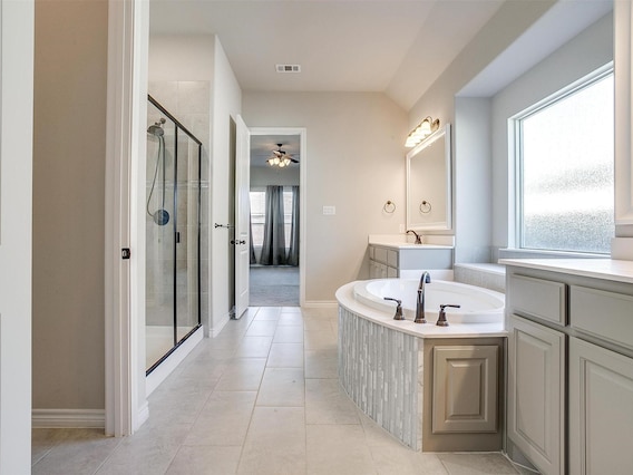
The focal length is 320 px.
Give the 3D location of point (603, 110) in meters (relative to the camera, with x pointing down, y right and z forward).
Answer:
(-0.73, 1.66, 1.87)

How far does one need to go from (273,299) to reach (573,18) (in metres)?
4.04

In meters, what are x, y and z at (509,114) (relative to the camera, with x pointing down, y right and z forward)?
(-1.03, 1.61, 2.67)

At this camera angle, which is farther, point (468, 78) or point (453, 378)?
point (468, 78)

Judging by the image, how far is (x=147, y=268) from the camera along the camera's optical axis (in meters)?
2.23

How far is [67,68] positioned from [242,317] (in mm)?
2742

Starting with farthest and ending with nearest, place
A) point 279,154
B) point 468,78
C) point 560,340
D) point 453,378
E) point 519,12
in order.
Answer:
point 279,154 > point 468,78 > point 519,12 > point 453,378 > point 560,340

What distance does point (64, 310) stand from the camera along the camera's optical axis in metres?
1.51

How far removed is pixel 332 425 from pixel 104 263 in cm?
136

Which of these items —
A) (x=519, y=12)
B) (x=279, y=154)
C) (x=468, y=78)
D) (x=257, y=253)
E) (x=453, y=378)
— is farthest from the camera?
(x=257, y=253)

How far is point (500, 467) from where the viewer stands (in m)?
1.31

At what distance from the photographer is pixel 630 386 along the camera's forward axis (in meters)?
0.86

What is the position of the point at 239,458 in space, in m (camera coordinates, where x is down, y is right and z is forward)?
(0.93, -0.33, 1.33)

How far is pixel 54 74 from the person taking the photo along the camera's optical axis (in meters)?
1.49

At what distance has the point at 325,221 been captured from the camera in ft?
13.3

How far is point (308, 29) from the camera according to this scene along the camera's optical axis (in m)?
2.84

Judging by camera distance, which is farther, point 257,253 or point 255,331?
point 257,253

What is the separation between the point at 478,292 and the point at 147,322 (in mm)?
2369

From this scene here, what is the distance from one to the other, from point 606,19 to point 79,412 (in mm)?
3430

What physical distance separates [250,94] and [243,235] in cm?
185

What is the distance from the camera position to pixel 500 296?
2035mm

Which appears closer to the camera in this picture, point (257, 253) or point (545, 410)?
point (545, 410)

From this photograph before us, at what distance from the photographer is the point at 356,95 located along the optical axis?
407cm
